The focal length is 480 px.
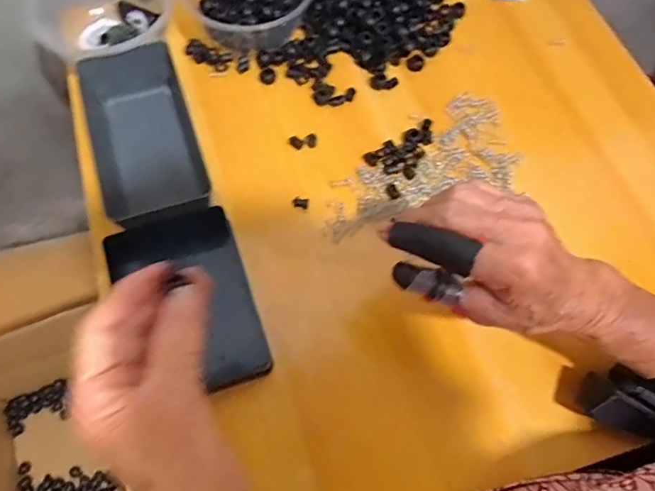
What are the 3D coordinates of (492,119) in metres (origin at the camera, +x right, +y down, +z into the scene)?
(0.168, -0.129, 0.504)

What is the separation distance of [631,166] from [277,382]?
40.3 centimetres

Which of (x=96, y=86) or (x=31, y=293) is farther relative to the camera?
(x=31, y=293)

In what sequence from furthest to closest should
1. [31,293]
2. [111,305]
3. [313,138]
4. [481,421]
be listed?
[31,293] → [313,138] → [481,421] → [111,305]

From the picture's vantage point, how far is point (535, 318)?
0.996 feet

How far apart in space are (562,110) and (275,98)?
0.298 m

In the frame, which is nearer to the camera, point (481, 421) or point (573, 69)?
point (481, 421)

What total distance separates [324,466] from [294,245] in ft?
0.611

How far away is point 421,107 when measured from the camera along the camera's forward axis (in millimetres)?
507

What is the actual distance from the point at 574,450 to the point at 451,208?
0.739ft

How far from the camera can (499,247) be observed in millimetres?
286

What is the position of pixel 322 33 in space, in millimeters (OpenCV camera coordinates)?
(-7, -234, 533)

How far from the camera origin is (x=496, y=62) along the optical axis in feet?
1.743

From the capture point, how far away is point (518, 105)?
508 mm

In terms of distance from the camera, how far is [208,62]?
514 millimetres

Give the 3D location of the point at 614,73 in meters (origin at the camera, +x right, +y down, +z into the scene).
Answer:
(0.303, -0.182, 0.531)

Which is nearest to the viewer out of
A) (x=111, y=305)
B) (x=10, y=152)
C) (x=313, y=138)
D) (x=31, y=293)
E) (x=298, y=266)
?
(x=111, y=305)

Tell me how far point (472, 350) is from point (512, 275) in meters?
0.141

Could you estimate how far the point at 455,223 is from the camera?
29.5 centimetres

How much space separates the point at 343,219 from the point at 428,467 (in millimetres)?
217

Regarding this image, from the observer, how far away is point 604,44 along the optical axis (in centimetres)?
53.8

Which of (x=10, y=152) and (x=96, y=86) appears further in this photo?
(x=10, y=152)

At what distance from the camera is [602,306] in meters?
0.318
